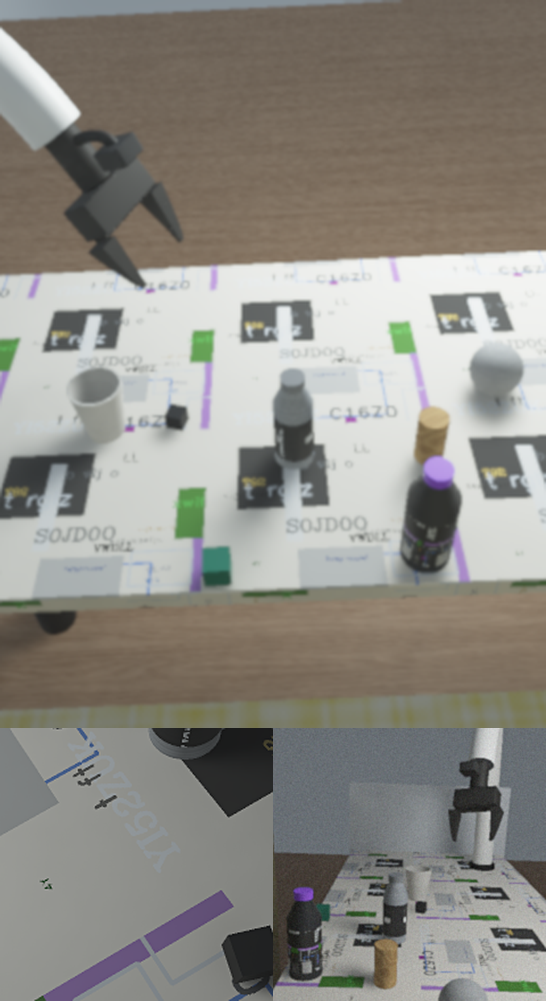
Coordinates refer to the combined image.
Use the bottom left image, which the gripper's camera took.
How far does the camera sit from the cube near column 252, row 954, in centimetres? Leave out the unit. 31.4
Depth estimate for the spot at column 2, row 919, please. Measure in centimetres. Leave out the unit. 34.3
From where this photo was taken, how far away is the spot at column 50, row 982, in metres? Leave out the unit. 0.329
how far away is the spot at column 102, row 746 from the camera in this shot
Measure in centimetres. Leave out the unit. 39.2
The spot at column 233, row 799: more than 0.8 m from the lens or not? no
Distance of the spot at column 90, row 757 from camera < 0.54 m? yes
